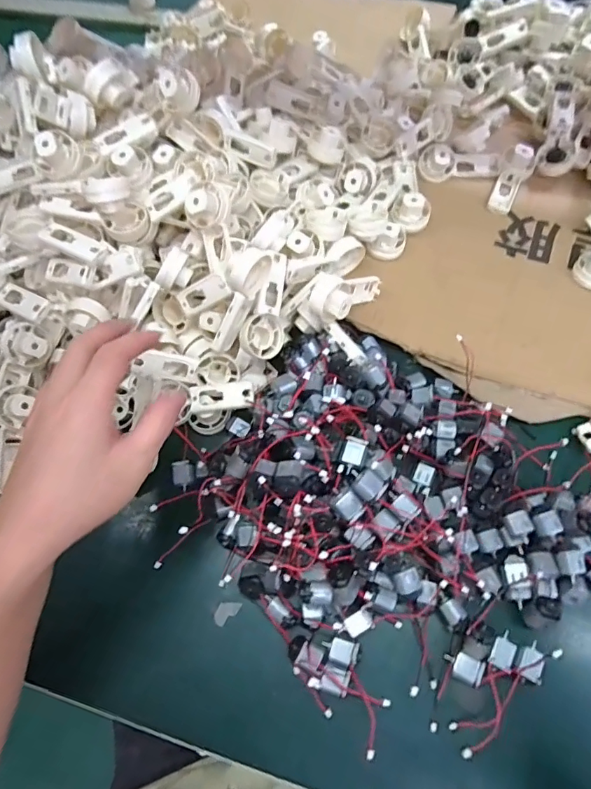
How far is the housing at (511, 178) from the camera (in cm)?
53.0
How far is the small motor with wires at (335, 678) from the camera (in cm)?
34.4
